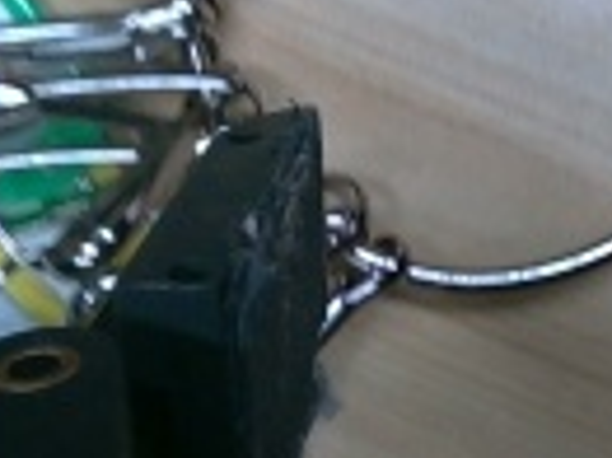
Estimate the camera's range to pixel (x=464, y=287). -> Around 13.9 cm
For this image, determine the depth of pixel (x=492, y=30). -> Around 14.2 cm
From the viewpoint of this shot, is pixel (x=161, y=189) under 9.3 cm away? -> Nope
How far is pixel (x=277, y=142) from me, looking through this camera? -> Around 9.5 cm
Which has more distance from the camera: pixel (x=235, y=404) or pixel (x=441, y=151)? -> Pixel (x=441, y=151)
Based on this photo, what's the distance between pixel (x=277, y=142) and pixel (x=235, y=404)? -> Around 2.9 cm
